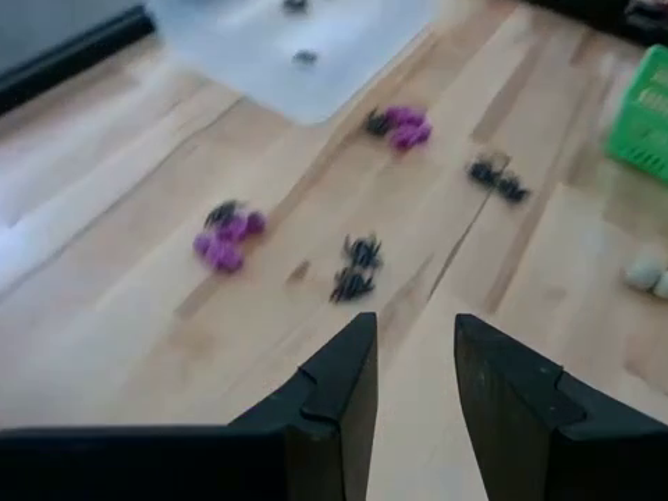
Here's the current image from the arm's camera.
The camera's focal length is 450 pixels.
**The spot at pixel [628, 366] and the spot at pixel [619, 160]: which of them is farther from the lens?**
spot at pixel [619, 160]

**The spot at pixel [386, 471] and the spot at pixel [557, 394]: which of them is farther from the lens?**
spot at pixel [386, 471]

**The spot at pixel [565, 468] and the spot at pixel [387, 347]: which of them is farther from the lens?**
spot at pixel [387, 347]

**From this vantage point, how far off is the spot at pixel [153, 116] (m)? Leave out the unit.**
0.387

